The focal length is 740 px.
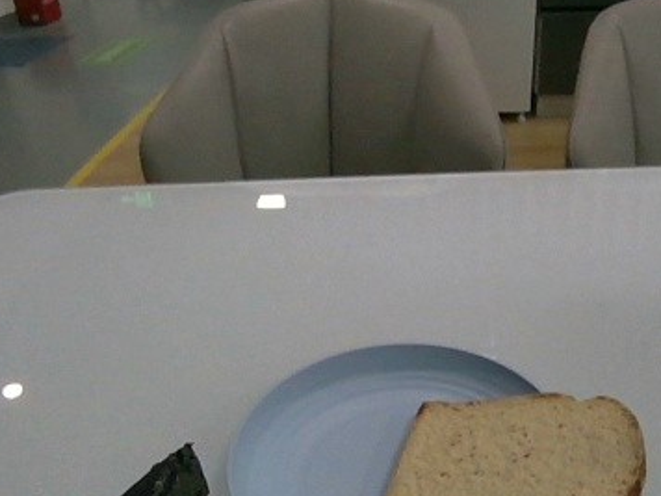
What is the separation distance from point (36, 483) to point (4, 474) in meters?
0.026

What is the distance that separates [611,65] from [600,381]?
596 mm

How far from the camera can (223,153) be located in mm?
1030

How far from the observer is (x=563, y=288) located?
2.008 ft

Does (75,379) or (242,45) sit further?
(242,45)

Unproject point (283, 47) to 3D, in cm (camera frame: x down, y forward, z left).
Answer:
(-26.9, 102.4, 6.1)

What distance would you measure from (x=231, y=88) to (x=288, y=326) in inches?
20.78

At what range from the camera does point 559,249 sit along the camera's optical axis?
2.215 feet

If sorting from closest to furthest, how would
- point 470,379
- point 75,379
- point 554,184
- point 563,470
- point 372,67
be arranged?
point 563,470 → point 470,379 → point 75,379 → point 554,184 → point 372,67

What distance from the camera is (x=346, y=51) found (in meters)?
1.013

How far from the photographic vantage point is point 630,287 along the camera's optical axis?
605 millimetres

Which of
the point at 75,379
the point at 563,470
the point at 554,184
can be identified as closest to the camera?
the point at 563,470

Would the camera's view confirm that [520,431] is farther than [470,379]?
No

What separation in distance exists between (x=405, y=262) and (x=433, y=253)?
0.100 feet

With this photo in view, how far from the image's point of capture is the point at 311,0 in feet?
3.380

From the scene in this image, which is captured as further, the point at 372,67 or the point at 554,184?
the point at 372,67

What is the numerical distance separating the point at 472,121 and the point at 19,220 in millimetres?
534

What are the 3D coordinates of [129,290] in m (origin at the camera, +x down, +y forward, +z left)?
(0.038, 0.675, 0.175)

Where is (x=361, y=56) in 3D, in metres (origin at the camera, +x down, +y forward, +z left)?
(-0.255, 1.006, -0.043)

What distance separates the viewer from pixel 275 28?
40.32 inches

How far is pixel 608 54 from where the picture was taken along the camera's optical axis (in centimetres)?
95.8

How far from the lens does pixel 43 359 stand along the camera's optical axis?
58.9 centimetres

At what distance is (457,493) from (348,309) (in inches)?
9.83
